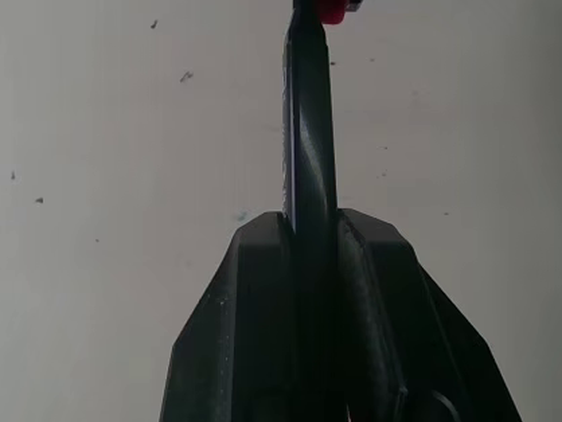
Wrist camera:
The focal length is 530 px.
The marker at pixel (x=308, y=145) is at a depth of 4 inches.
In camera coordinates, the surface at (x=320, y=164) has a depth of 4 inches.
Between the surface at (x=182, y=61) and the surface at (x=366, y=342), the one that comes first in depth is the surface at (x=366, y=342).
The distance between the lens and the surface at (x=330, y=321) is 3 inches.
